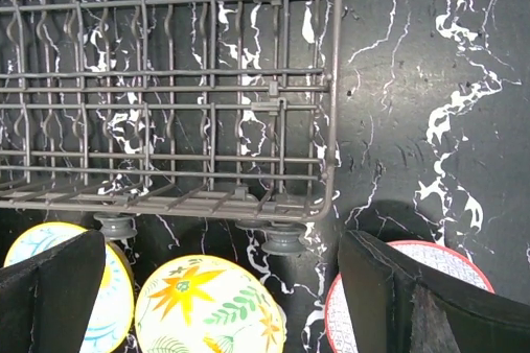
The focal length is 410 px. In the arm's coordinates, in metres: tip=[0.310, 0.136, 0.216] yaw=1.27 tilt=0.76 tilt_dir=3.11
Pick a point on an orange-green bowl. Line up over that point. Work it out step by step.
Orange-green bowl: at (210, 327)
Spot straight below the gripper: (285, 178)
Error right in the image ≈ -0.065 m
Error up in the image ≈ -0.138 m
Image right, in the arm's axes = (cos(yaw), sin(yaw)) = (cos(1.27), sin(1.27)) = (0.296, 0.955)
Image up, in the arm's axes = (-sin(yaw), cos(yaw)) = (-0.955, 0.296)
Move = error right × image right + error up × image up = -0.065 × (0.296, 0.955) + (-0.138) × (-0.955, 0.296) = (0.113, -0.103) m
Target = tip + move = (0.310, 0.136) + (0.113, -0.103) = (0.423, 0.033) m
Length of the move = √(0.113² + (-0.103)²) = 0.153 m
Lined up before the move (within 0.02 m)? 0.153 ≥ 0.02, so no
